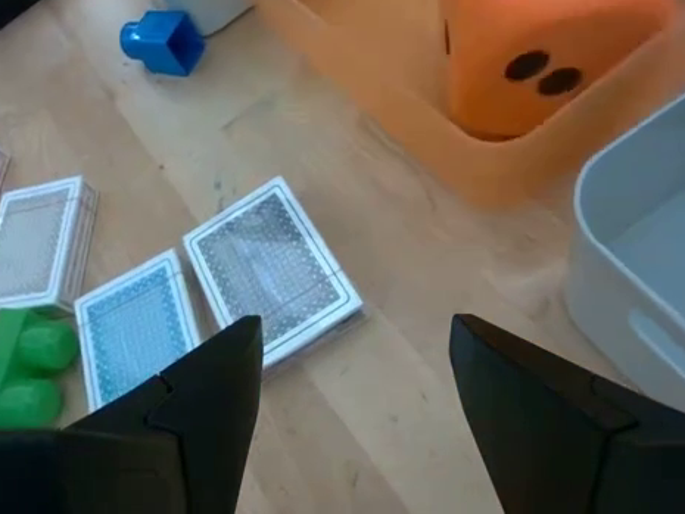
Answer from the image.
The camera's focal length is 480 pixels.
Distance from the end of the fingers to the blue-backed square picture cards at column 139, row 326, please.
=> 17.3 cm
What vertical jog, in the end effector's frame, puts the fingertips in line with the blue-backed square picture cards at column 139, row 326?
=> down: 6.8 cm
